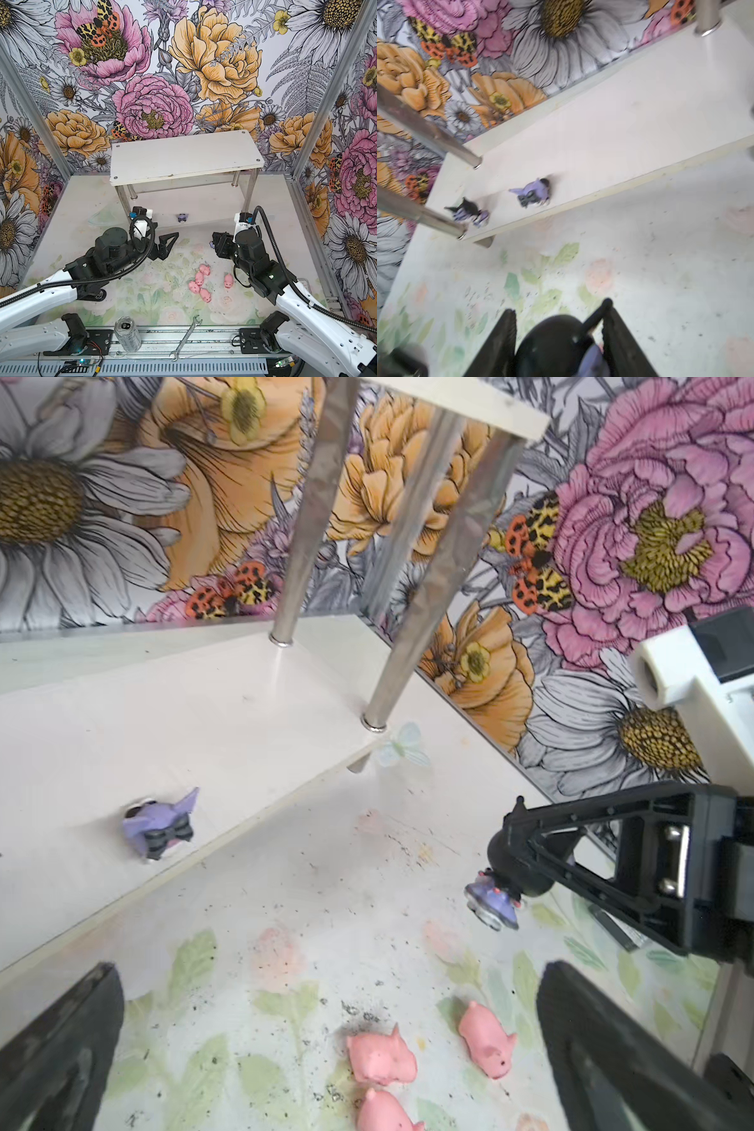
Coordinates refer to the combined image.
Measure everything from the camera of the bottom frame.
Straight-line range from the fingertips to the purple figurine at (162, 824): 8 inches.
